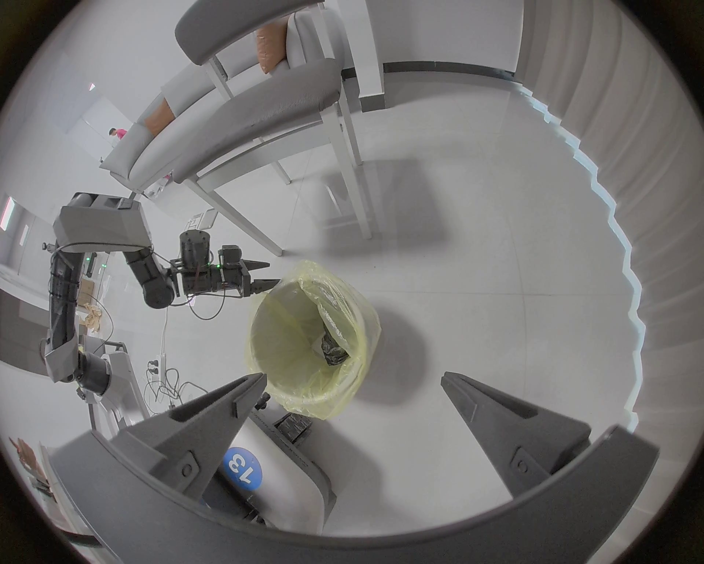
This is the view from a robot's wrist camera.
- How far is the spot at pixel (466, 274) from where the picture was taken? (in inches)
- 19.8 inches
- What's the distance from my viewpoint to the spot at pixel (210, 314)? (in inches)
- 27.3 inches
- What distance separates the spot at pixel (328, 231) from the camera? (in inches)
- 25.9 inches
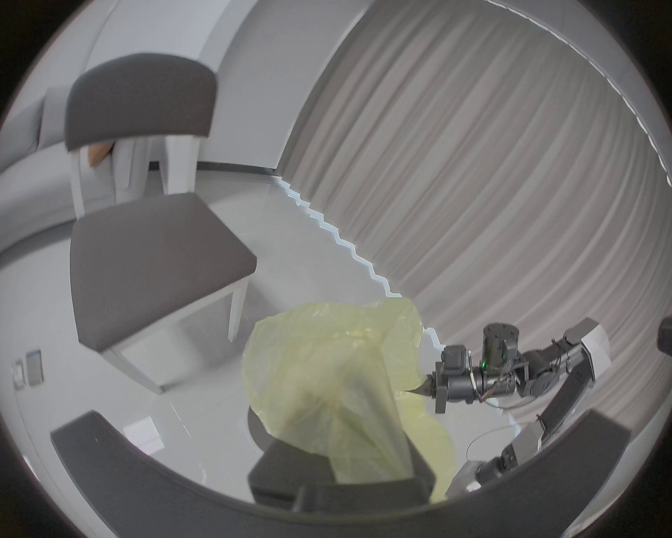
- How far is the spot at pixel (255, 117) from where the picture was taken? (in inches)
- 49.7 inches
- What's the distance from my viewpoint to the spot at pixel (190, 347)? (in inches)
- 20.2 inches
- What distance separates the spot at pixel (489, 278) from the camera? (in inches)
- 38.4 inches
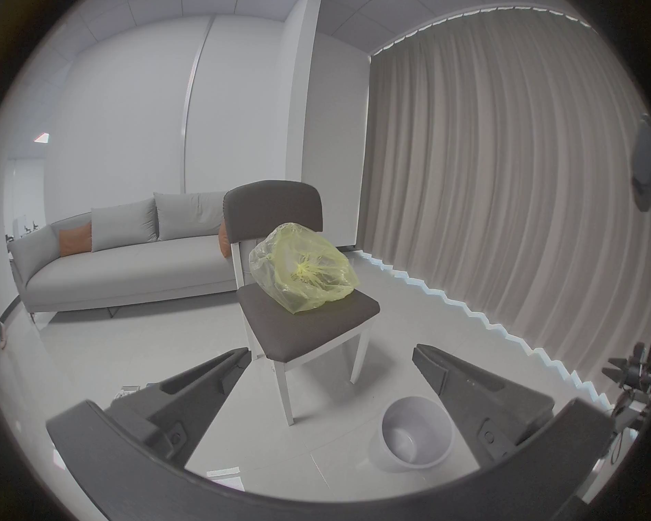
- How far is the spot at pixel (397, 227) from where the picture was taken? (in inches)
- 71.6 inches
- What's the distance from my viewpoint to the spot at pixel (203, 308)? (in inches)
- 43.2 inches
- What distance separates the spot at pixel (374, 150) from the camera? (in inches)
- 75.7 inches
